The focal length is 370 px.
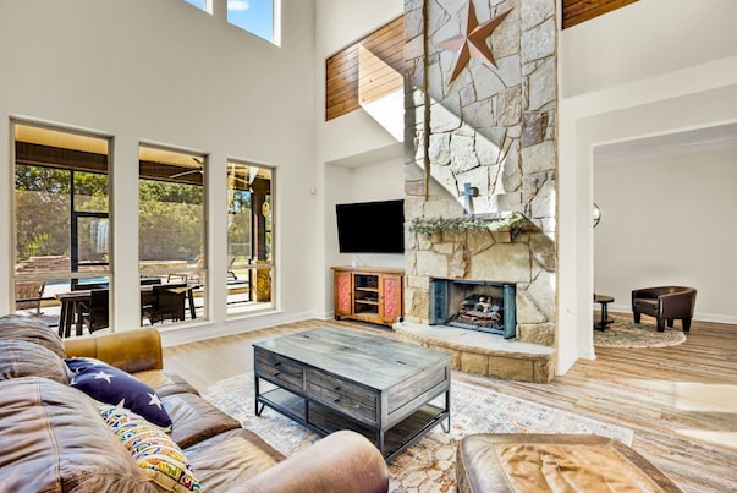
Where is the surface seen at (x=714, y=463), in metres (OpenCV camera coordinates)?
(2.02, 1.26, 2.14)

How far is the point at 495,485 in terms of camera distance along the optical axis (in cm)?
128

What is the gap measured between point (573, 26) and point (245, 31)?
14.0 ft

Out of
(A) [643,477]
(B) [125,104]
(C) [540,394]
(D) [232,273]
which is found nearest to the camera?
(A) [643,477]

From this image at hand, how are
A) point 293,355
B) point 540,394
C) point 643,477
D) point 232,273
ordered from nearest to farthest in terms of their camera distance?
1. point 643,477
2. point 293,355
3. point 540,394
4. point 232,273

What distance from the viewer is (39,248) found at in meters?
3.95

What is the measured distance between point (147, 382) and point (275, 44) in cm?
529

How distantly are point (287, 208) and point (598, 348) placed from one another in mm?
4664

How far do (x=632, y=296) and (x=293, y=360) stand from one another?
569 cm

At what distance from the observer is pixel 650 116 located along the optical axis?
3.77 meters

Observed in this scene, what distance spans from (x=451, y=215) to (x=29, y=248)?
4.46m

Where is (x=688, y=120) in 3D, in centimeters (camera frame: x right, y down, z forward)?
(312, -122, 361)

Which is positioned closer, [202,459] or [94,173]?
[202,459]

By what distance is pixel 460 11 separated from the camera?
13.6ft

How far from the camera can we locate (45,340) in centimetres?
182

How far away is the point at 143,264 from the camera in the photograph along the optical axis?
15.0 ft

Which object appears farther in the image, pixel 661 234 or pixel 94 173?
pixel 661 234

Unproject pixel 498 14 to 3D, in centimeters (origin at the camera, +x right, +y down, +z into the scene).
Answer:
(132, -237, 382)

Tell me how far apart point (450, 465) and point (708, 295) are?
243 inches

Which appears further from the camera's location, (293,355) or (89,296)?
(89,296)

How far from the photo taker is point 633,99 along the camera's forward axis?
341 centimetres

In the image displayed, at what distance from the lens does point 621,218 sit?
261 inches

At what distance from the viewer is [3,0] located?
365 cm
